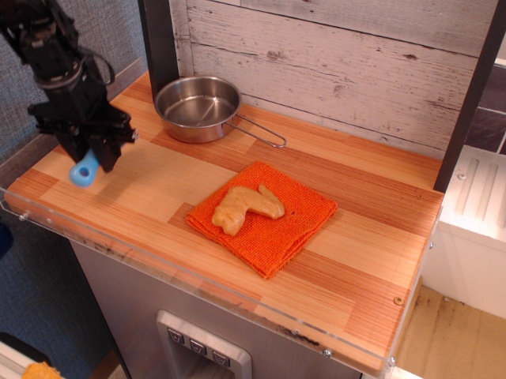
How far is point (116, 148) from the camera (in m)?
0.473
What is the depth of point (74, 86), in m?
0.402
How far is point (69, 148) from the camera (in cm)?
45.3
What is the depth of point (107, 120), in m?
0.420
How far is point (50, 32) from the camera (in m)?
0.372
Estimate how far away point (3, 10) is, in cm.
31.8
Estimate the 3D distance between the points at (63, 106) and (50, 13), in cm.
8.5
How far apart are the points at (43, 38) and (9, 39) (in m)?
0.025
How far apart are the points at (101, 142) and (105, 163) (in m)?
0.030
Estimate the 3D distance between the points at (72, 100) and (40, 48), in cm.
5.0
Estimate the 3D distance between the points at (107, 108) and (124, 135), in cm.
2.8
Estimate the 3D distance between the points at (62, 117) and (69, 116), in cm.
0.8
